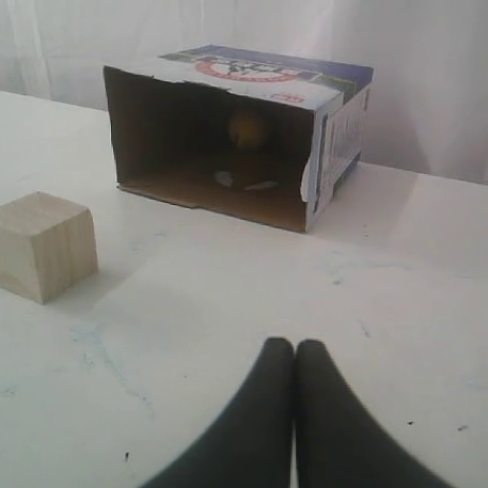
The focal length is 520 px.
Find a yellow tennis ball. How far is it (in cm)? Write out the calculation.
Pixel: (249, 128)
Edges: (229, 129), (269, 129)
Size in the image = 269 - 229 = 40 px
Actual size ≈ 5.7 cm
Distance = focal length · actual size / size in the image = 520 · 5.7 / 40 = 74.1 cm
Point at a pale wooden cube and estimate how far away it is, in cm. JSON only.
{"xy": [38, 246], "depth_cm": 40.8}
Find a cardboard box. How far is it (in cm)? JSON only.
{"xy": [188, 109], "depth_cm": 70.7}
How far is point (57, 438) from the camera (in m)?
0.320
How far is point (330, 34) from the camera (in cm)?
76.4
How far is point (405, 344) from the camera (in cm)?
41.4
